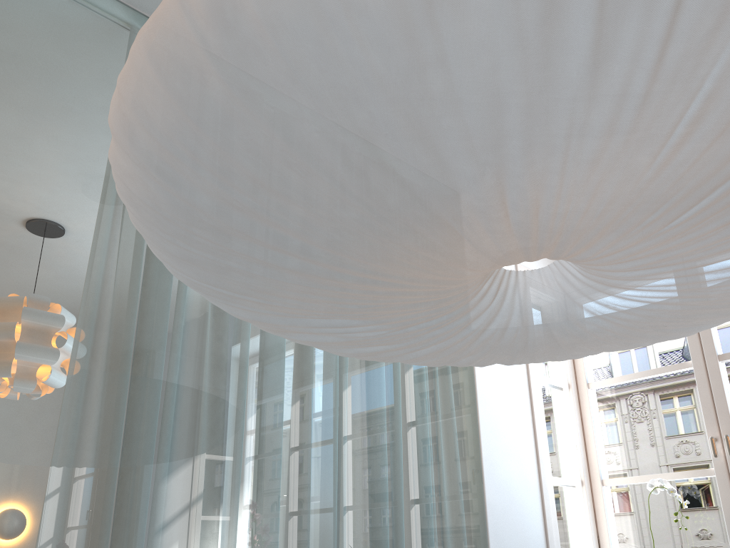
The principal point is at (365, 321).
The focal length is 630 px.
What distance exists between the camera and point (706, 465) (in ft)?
180

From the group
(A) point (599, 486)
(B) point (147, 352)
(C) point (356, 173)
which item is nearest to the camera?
(C) point (356, 173)

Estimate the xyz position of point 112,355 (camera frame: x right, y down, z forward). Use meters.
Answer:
(-0.71, 0.10, 1.78)

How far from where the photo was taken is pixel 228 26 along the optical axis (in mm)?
683

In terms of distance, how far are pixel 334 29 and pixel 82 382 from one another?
1.36 meters

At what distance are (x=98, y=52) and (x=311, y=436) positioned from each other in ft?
4.69

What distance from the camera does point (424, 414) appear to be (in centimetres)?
262

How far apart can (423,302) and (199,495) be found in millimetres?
1062

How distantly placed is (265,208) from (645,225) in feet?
1.73

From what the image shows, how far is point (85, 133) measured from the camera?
6.24 feet

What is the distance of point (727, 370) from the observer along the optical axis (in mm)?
54788

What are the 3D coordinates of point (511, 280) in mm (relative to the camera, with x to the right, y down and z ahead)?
(285, -79, 1226)

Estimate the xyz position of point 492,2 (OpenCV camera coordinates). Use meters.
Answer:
(0.12, -0.31, 0.60)

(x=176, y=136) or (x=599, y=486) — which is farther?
(x=599, y=486)

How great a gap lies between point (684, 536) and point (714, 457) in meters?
60.7

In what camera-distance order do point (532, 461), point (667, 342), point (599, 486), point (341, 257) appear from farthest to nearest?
1. point (667, 342)
2. point (599, 486)
3. point (532, 461)
4. point (341, 257)

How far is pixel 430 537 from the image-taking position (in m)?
2.45

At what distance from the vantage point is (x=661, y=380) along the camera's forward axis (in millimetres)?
58788

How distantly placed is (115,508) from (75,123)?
1.13m

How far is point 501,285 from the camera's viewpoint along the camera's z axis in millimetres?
1222

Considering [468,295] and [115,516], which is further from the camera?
[115,516]

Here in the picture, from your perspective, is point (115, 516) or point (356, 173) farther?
point (115, 516)

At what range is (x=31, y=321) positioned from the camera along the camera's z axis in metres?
1.65
